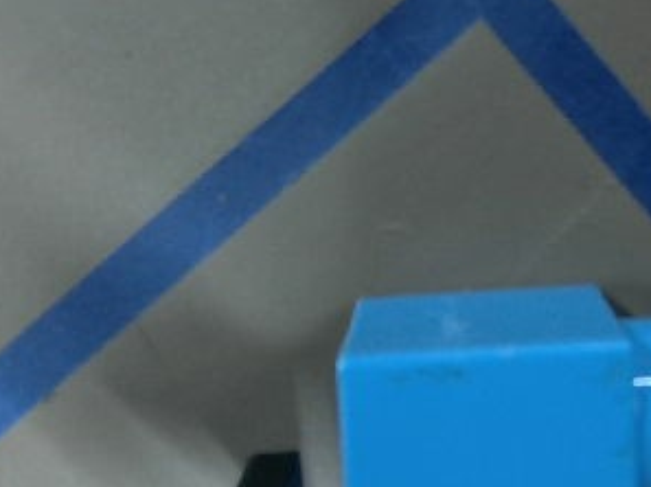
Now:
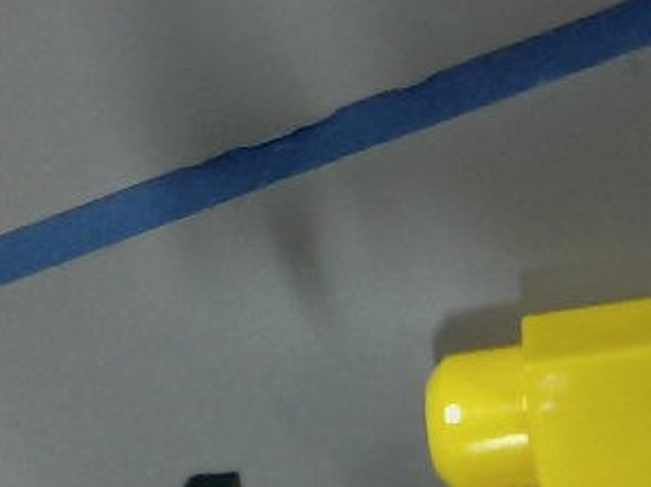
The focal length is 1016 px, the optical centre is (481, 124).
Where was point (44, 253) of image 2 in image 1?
out of view
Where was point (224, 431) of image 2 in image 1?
out of view
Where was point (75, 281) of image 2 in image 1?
out of view
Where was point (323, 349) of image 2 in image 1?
out of view
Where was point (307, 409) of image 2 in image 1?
out of view
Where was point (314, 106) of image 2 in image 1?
out of view
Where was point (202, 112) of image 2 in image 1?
out of view
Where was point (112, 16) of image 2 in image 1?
out of view
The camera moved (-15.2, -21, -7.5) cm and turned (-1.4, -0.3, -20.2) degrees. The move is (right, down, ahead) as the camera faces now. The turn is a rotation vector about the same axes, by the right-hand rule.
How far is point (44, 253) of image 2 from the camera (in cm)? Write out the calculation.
Same point in image 1: out of view, so can't triangulate
Depth ≈ 21.4 cm
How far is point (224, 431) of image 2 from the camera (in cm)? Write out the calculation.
Same point in image 1: out of view, so can't triangulate
Depth ≈ 21.7 cm
